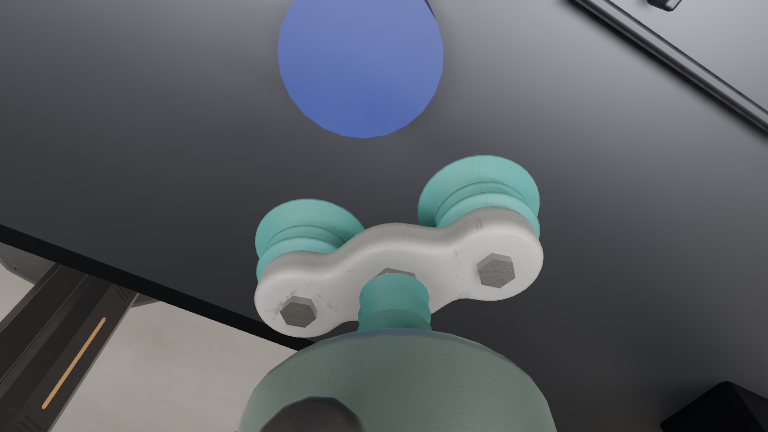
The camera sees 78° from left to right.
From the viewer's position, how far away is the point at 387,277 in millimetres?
105

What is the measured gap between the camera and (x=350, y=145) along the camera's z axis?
340 mm

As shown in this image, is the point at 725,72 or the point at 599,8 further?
the point at 725,72

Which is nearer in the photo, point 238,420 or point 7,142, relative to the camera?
point 7,142

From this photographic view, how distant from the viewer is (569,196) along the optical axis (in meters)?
0.361

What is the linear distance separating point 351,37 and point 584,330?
34.1 centimetres

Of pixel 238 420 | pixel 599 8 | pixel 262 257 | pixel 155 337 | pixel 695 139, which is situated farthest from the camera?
pixel 238 420

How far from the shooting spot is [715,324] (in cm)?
43.4

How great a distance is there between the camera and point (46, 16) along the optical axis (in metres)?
0.294

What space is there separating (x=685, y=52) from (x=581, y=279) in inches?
7.49

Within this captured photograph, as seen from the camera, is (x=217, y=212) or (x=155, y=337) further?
(x=155, y=337)

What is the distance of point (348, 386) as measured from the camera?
0.197 ft

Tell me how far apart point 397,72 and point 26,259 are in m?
1.311

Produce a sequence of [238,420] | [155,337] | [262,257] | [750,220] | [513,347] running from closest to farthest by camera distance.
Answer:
[262,257] < [750,220] < [513,347] < [155,337] < [238,420]

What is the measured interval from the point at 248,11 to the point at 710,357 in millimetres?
504

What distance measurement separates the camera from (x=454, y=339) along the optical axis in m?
0.067

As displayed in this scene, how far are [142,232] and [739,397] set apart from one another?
568 mm

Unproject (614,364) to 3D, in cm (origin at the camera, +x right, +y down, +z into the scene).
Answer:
(22.5, 14.5, 46.4)

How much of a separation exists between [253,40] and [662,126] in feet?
0.923

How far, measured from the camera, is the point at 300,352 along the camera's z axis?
70mm

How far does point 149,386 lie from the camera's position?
6.102ft

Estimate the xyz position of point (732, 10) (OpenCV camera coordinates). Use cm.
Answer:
(21.2, -12.5, 28.9)

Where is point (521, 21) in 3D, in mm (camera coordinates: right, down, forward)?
(85, -120, 293)
